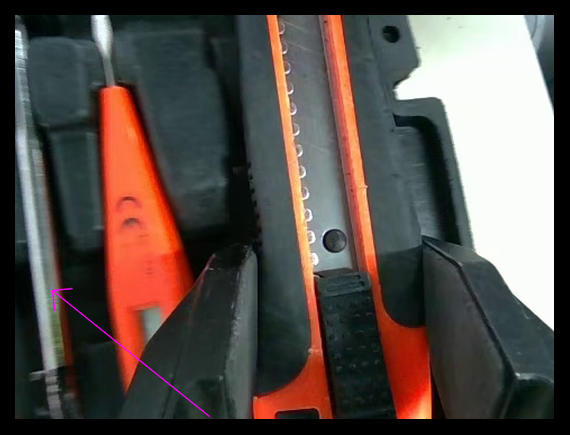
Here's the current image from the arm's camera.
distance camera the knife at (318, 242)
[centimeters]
Around 10.1 centimeters
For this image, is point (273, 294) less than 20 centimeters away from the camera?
Yep
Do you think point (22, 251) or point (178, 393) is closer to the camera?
Point (178, 393)
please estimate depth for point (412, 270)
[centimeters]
Around 9.7 centimeters
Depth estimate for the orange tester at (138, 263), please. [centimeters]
Around 9.6 centimeters
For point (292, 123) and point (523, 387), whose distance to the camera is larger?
Point (292, 123)
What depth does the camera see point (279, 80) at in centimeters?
Around 10.6 centimeters
